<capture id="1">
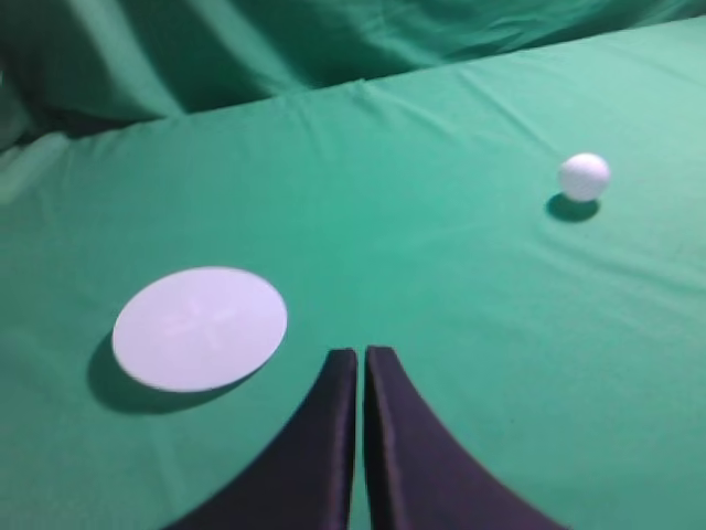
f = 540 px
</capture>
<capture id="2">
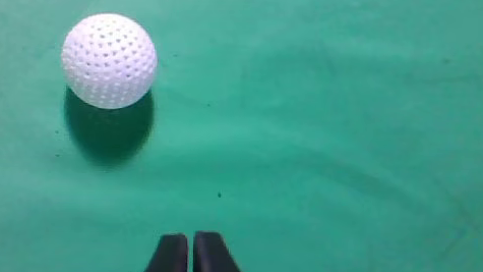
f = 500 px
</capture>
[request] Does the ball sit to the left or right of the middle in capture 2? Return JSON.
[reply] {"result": "left"}
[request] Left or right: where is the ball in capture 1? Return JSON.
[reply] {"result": "right"}
